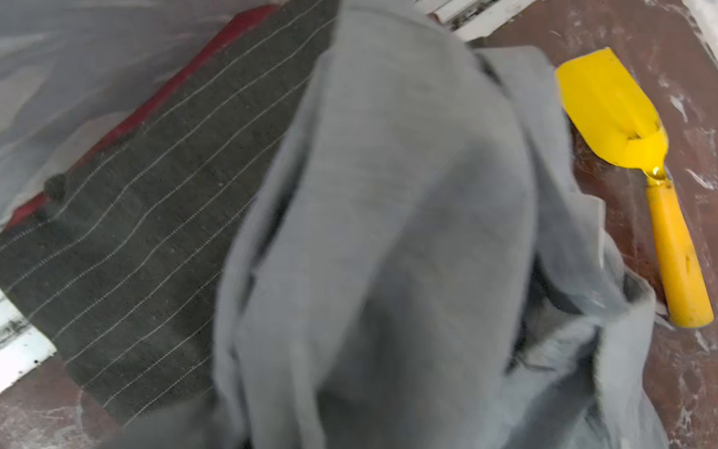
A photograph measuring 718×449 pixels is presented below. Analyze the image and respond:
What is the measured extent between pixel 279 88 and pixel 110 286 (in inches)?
4.12

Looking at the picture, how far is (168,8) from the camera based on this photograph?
205mm

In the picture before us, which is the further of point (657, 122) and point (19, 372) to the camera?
point (657, 122)

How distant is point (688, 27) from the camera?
0.336 m

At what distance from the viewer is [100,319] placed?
171 millimetres

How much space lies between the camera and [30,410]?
7.77 inches

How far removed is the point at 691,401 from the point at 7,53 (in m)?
0.447

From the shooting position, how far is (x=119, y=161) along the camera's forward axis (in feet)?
0.559

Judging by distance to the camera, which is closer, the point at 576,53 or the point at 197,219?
the point at 197,219

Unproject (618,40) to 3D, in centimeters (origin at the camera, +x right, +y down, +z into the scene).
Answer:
(20.4, -13.3, 31.7)

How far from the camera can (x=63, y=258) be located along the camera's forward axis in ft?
0.558

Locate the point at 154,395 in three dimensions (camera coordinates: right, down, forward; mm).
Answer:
(-84, 66, 170)

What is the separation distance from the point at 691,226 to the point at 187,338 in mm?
365

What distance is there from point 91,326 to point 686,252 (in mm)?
352

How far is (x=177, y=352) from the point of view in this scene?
0.559ft

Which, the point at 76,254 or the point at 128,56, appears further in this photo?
the point at 128,56

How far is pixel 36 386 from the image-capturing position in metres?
0.200

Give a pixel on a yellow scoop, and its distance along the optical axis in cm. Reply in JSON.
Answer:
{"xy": [624, 119], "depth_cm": 27.5}
